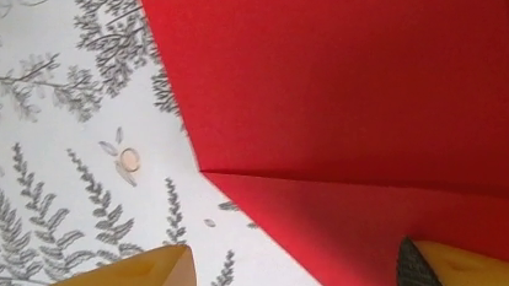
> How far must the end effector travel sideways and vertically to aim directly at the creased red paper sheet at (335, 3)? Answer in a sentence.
In its own frame, the gripper should go toward the creased red paper sheet at (335, 3) by 1 cm to the right and 5 cm up.
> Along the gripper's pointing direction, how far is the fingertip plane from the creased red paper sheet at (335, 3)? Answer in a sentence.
Ignoring sideways offset, the creased red paper sheet at (335, 3) is ahead of the fingertips along the gripper's axis by 2 cm.
